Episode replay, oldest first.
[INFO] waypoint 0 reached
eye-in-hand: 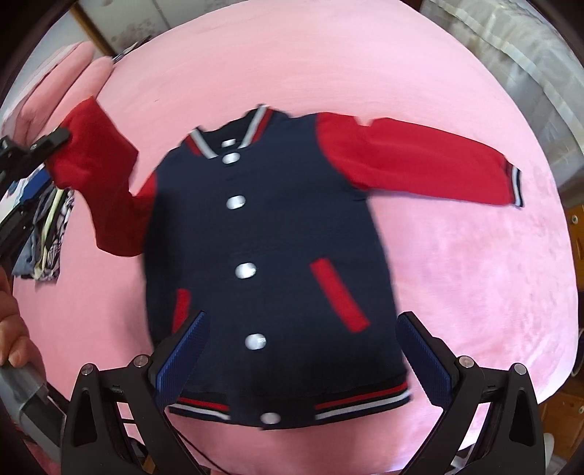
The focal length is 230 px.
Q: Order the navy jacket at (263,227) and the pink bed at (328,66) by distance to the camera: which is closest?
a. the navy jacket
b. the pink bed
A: a. the navy jacket
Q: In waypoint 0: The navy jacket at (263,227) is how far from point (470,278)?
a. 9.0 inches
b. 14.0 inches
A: a. 9.0 inches
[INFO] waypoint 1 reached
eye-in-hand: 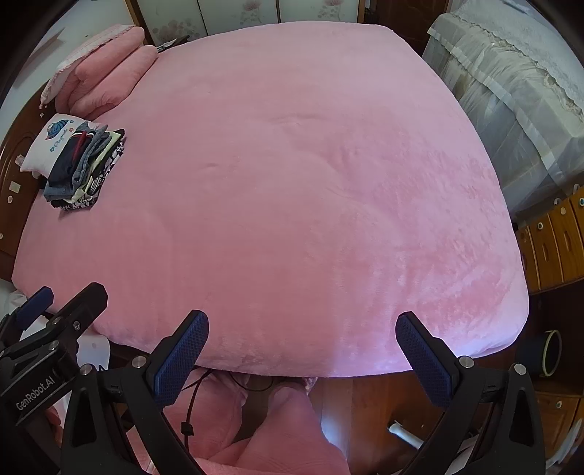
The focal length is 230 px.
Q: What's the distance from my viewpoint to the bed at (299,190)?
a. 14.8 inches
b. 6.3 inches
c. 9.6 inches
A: a. 14.8 inches
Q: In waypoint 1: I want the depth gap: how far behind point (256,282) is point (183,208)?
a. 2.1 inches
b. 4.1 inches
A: a. 2.1 inches
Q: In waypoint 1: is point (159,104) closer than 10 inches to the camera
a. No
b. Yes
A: a. No
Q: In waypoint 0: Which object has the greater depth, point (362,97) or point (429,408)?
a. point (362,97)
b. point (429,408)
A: a. point (362,97)
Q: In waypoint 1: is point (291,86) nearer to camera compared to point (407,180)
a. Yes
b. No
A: b. No
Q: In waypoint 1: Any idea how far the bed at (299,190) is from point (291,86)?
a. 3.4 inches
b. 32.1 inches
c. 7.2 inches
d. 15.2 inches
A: d. 15.2 inches
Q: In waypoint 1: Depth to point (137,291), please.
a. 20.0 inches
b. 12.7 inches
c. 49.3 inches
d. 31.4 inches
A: b. 12.7 inches
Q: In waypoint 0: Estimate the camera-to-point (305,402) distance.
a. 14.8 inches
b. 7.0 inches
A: b. 7.0 inches
